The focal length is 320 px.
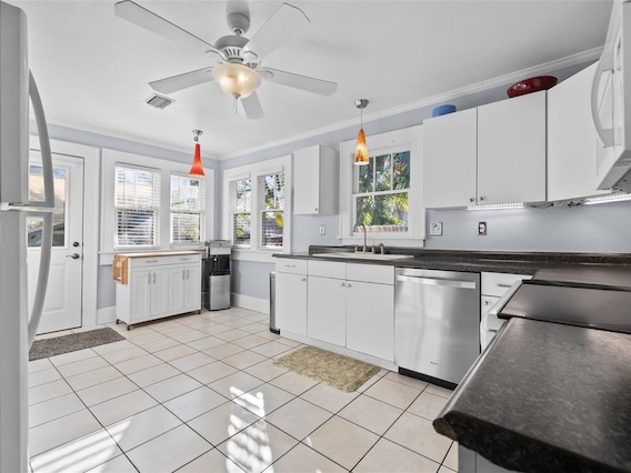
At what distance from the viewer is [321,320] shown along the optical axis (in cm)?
327

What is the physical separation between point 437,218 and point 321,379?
186 centimetres

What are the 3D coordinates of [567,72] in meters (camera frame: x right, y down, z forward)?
(1.97, -1.28, 2.50)

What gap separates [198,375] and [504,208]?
2.96 metres

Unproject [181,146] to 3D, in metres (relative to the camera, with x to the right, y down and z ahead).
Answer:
(-2.07, -1.40, 4.97)

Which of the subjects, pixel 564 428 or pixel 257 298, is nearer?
pixel 564 428

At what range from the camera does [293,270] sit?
3.56 meters

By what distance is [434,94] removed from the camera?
313cm

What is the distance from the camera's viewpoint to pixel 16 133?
0.83 meters

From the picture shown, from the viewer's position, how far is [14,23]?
82 centimetres

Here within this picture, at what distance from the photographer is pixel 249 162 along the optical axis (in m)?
5.16

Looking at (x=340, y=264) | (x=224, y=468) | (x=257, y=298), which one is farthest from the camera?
(x=257, y=298)

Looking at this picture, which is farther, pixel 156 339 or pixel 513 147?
pixel 156 339

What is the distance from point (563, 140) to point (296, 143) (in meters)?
3.12

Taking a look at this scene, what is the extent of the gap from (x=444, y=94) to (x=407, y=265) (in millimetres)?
1741

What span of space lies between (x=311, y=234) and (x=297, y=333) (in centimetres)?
136

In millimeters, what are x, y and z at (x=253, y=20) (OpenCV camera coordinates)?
(-394, -1384, 2058)

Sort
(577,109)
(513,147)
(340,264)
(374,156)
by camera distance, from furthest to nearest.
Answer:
1. (374,156)
2. (340,264)
3. (513,147)
4. (577,109)

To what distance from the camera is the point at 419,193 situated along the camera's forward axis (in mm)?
3281

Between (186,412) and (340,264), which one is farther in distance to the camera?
(340,264)

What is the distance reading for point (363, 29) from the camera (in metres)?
2.16

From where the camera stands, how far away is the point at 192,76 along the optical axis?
214cm

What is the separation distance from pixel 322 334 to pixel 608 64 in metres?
2.82
